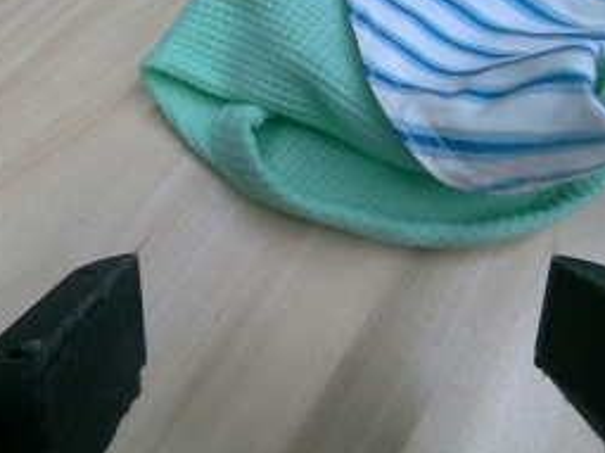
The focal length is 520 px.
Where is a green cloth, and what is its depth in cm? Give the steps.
Location: (252, 69)
Endpoints: (189, 7), (505, 238)
Size in the image = √((505 - 189)² + (238 - 7)²) = 391 px
Real size ≈ 11.0 cm
Distance = focal length × real size / size in the image = 520 × 11.0 / 391 = 14.6 cm
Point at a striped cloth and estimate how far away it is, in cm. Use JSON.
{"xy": [494, 43], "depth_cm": 13.8}
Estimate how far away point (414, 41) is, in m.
0.14
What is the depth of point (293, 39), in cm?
13.3
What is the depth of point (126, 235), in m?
0.14
